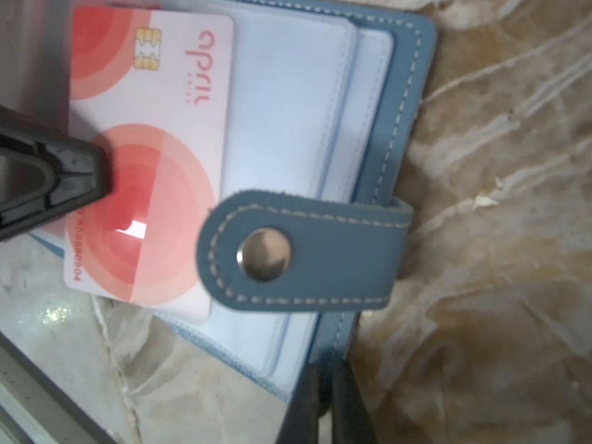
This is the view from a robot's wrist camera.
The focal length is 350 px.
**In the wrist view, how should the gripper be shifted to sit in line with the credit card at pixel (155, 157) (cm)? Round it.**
5 cm to the left; 5 cm up

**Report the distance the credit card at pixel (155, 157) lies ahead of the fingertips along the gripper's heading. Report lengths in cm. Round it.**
4 cm

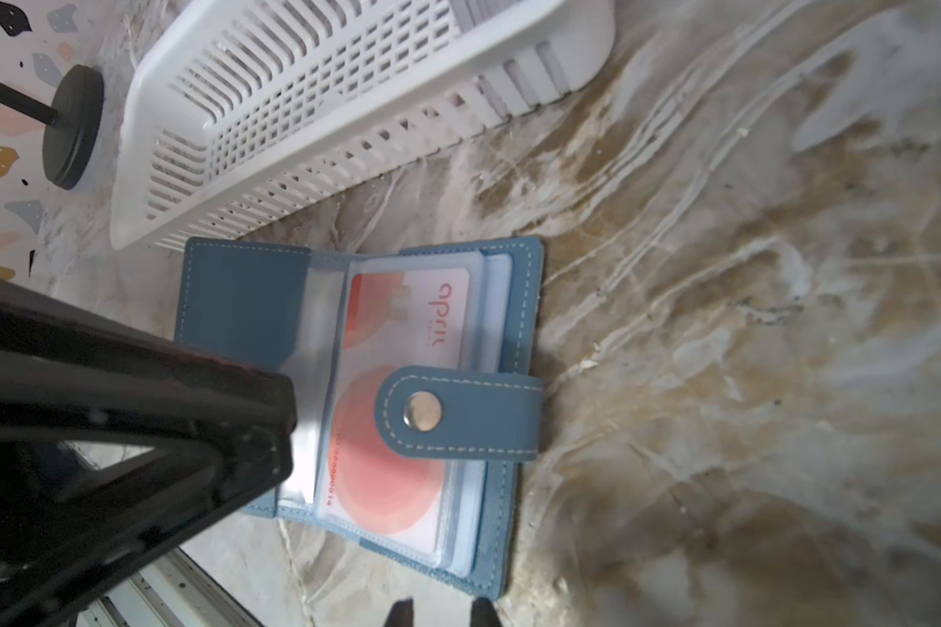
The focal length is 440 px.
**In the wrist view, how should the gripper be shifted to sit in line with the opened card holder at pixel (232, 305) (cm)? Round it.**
8 cm to the left; 3 cm up

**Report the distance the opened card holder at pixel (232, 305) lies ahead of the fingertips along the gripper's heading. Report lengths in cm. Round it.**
10 cm

